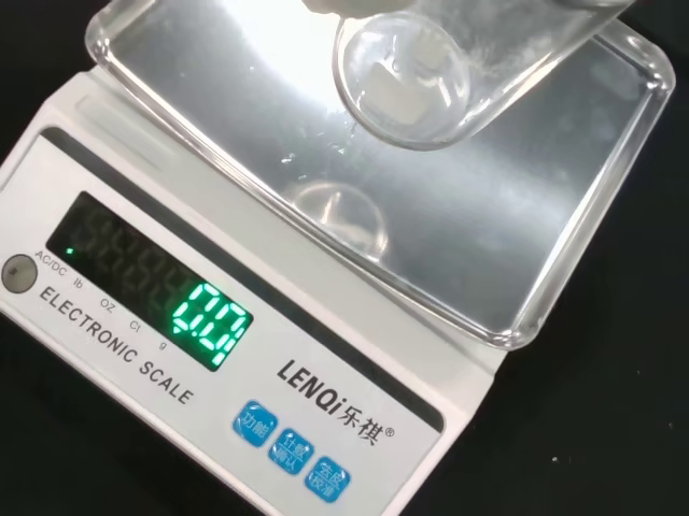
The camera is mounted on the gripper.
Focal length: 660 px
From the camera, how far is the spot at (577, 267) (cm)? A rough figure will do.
32
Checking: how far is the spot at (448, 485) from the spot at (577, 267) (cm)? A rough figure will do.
13
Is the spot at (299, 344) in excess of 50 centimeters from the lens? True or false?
false
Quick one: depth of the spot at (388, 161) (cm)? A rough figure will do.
24
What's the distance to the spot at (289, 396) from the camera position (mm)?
233
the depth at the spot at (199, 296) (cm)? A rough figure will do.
24
